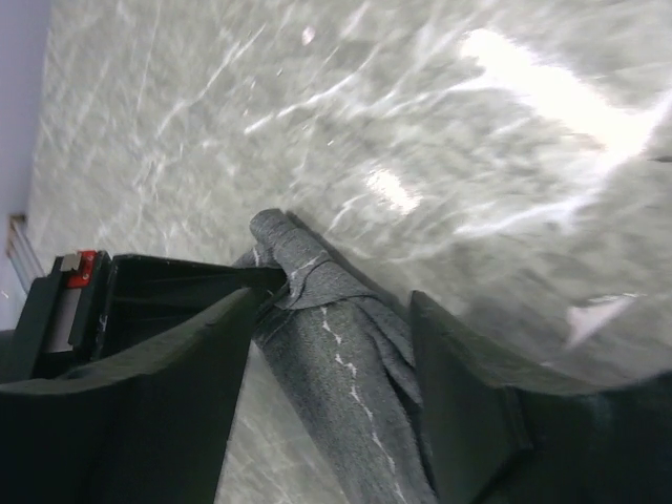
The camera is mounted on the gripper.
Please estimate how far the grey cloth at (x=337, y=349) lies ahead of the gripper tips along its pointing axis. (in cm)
Estimated 0.7 centimeters.
